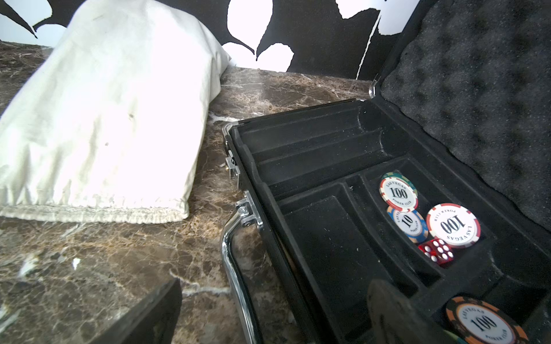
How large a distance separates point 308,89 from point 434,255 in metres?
0.282

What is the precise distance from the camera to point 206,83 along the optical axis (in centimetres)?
21.8

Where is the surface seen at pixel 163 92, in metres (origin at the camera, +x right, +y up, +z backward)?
(-0.117, 0.077, -0.202)

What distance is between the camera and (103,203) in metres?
0.162

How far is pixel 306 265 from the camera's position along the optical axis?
12.2 centimetres

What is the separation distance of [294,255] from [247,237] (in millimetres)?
58

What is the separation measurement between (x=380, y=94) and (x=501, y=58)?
0.111 meters

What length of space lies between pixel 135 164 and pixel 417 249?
0.255 metres

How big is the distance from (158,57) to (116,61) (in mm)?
40

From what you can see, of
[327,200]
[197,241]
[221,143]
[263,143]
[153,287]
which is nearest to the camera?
[153,287]

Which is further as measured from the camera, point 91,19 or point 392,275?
point 91,19

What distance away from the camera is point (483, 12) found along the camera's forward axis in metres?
0.182

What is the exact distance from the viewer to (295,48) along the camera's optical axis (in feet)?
1.256

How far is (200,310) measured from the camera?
136 mm

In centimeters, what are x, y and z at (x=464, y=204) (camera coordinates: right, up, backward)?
(18.9, -3.1, -19.5)

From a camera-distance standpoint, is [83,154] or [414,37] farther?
[414,37]

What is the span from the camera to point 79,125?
17.2cm

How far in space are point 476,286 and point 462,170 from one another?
10.5 centimetres

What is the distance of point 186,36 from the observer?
0.235 meters

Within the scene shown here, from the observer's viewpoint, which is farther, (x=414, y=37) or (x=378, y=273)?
(x=414, y=37)

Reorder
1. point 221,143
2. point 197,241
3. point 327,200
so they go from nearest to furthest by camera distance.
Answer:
point 197,241 → point 327,200 → point 221,143

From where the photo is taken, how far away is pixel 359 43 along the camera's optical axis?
0.384m

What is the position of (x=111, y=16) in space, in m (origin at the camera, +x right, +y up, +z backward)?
(-0.178, 0.157, -0.211)
